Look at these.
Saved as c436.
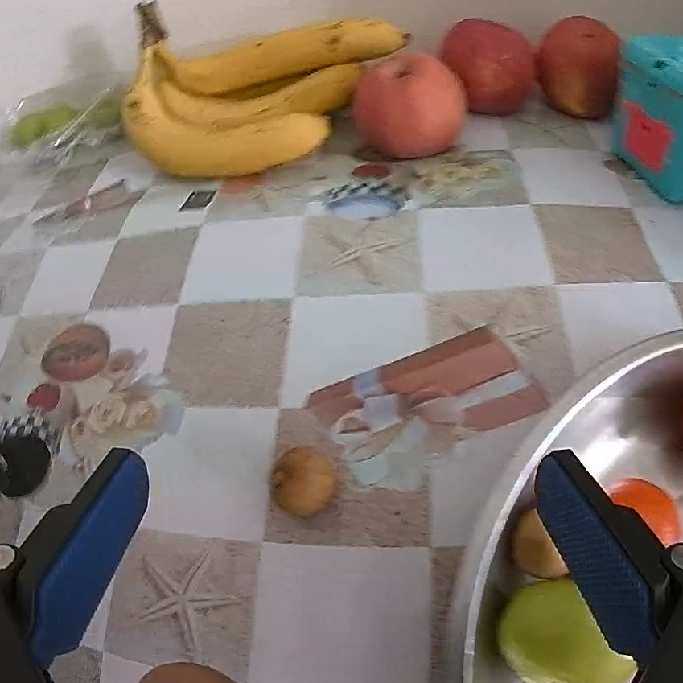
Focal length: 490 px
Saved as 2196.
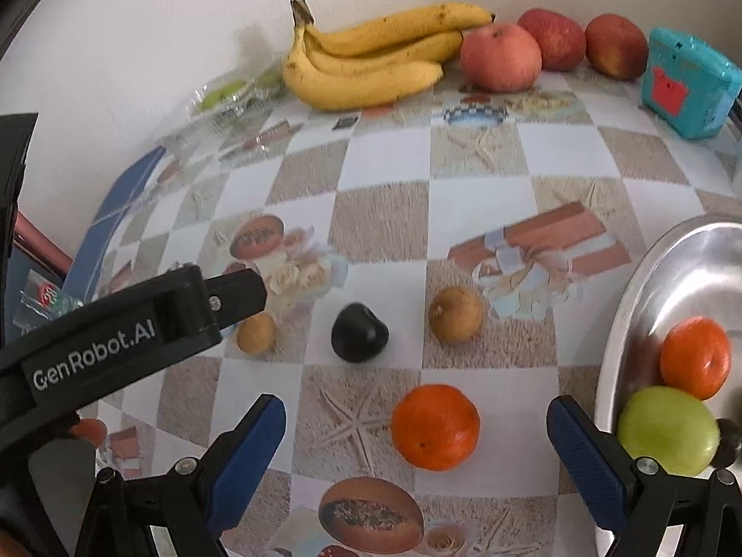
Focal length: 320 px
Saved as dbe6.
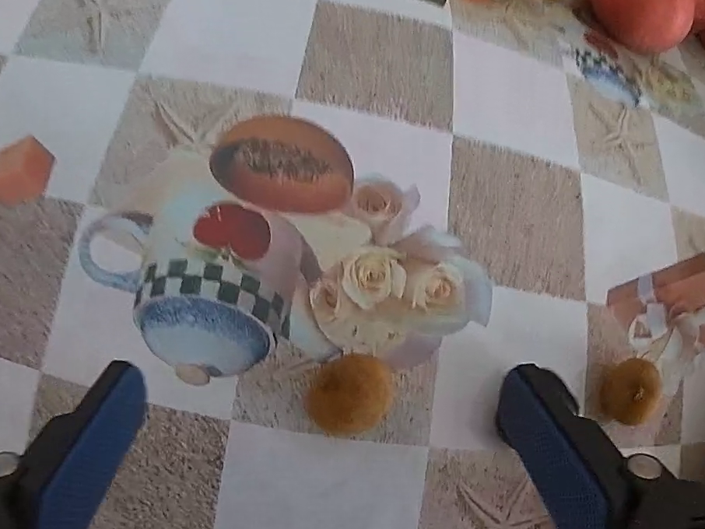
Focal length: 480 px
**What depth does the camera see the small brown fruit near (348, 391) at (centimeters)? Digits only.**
13.1

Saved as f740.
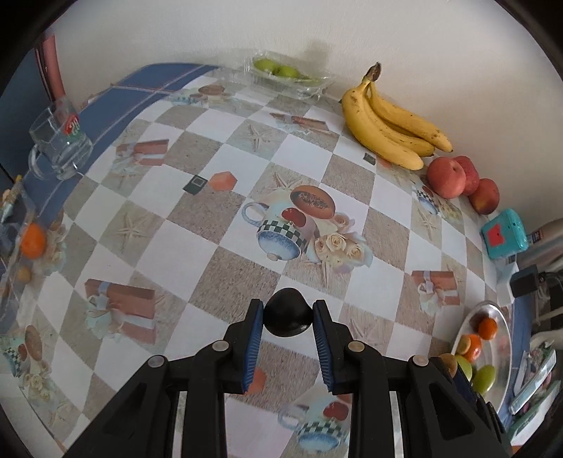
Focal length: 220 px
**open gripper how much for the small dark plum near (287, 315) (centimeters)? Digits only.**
2.7

